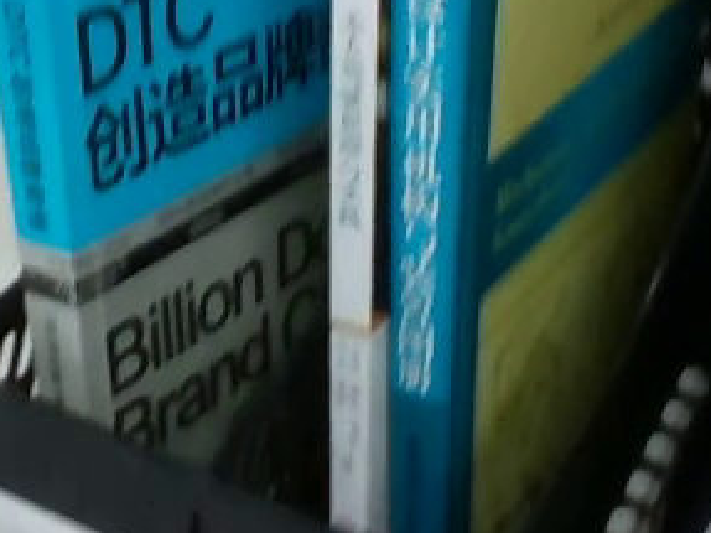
The camera sees the spot at (174,303) at a depth of 446 millimetres.
The camera sees the spot at (286,85) at a depth of 456 millimetres.
The camera sees the spot at (464,167) at a depth of 394 millimetres.
The camera sees the spot at (135,519) at a depth of 419 millimetres.
The camera sees the spot at (442,90) at a depth of 383 millimetres.
The camera sees the spot at (127,145) at a depth of 407 millimetres.
